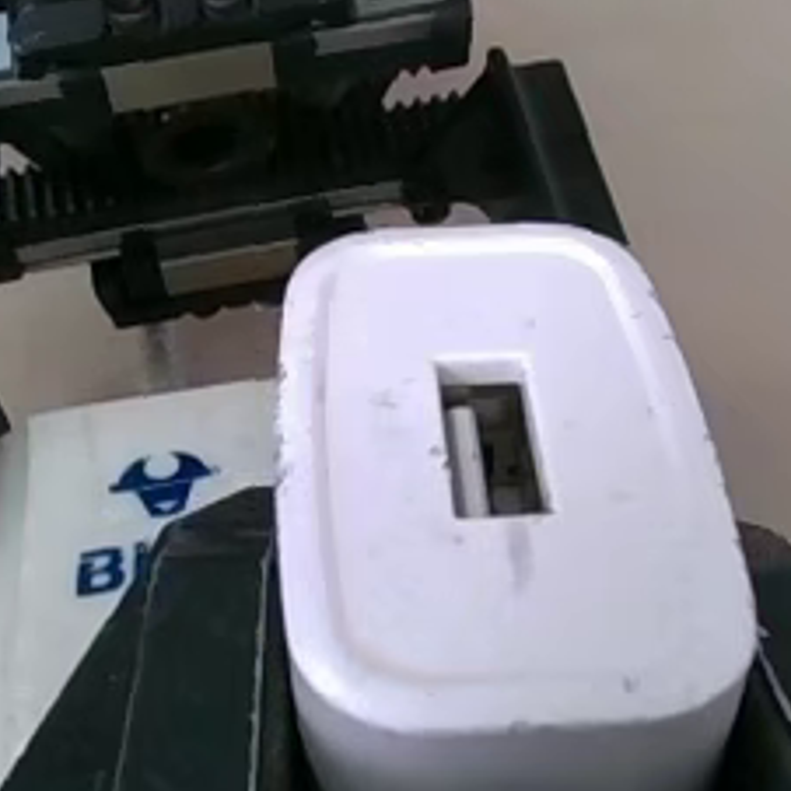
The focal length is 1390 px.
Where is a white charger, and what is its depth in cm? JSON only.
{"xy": [509, 628], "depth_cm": 6.8}
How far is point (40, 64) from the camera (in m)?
0.147
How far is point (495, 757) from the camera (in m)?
0.065
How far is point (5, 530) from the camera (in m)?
0.134
